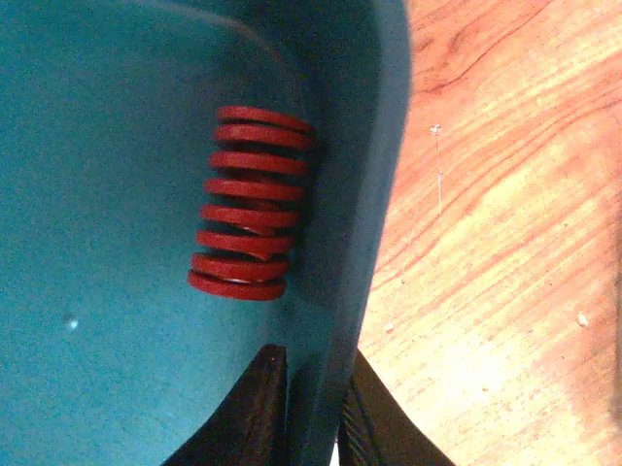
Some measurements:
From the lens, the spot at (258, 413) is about 6.1 cm away.
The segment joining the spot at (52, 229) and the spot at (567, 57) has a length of 18.5 cm.
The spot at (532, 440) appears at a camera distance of 14.4 cm.
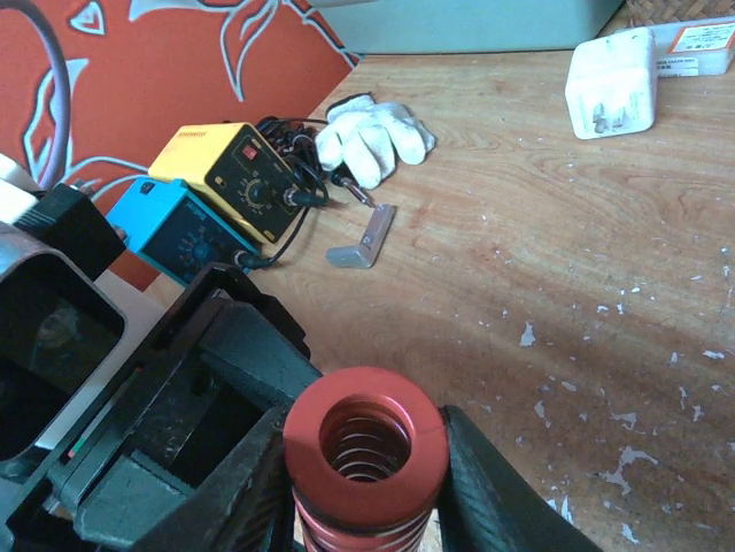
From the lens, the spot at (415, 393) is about 8.5 cm away.
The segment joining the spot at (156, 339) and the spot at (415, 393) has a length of 9.7 cm.
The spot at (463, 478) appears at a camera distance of 6.9 cm.
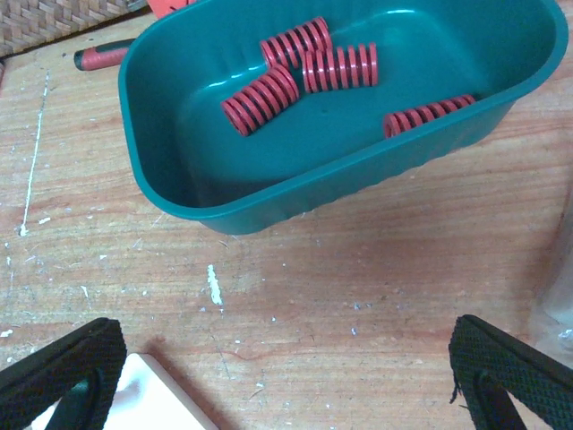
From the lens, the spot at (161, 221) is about 25.3 cm away.
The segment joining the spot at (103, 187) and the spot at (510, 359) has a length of 28.5 cm.
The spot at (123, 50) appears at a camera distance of 31.4 cm.
